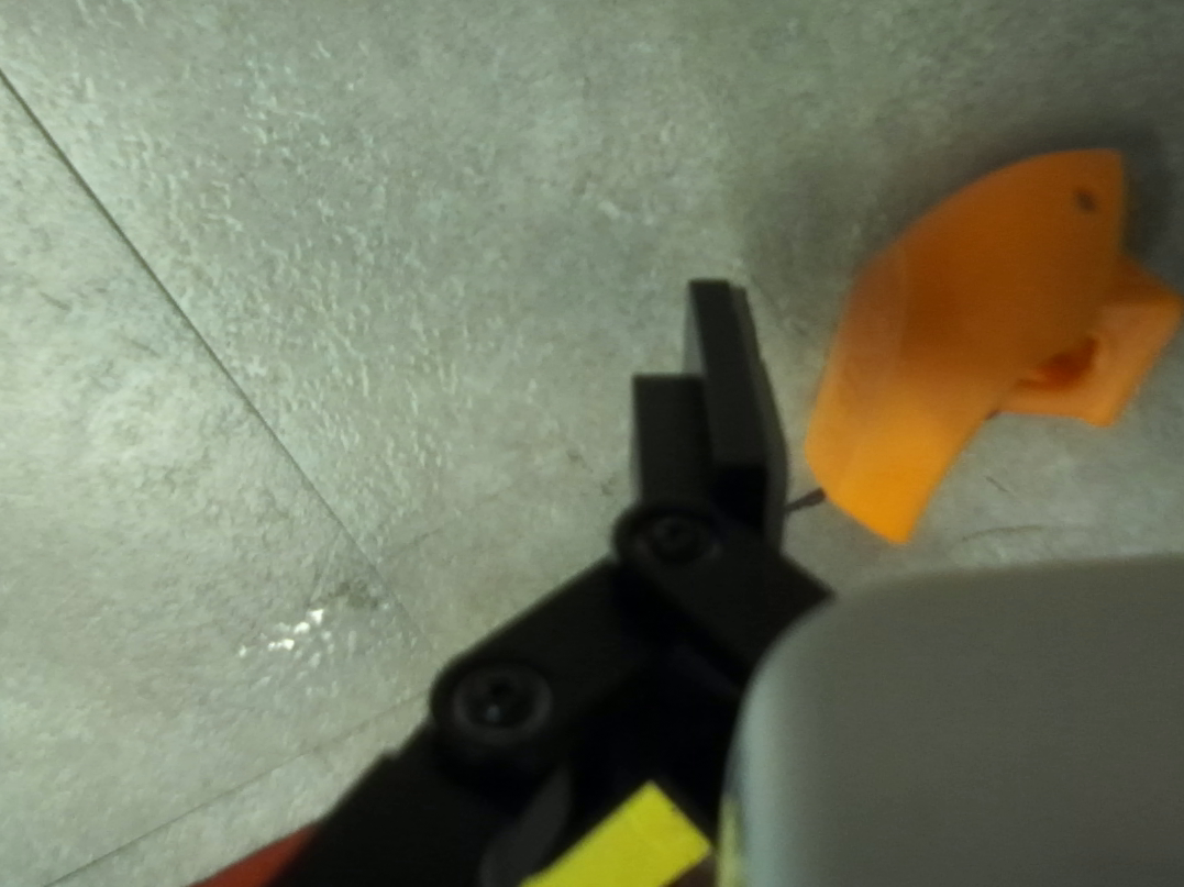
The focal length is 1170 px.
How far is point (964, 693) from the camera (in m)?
0.073
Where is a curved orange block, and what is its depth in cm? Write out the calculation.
Pixel: (937, 325)
Edges: (806, 436), (1127, 254)
Size in the image = √((1127 - 806)² + (436 - 254)²) = 369 px
True size ≈ 5.1 cm
Distance = focal length × true size / size in the image = 1170 × 5.1 / 369 = 16.2 cm
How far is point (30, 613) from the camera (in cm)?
19.3
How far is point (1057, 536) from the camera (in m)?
0.193
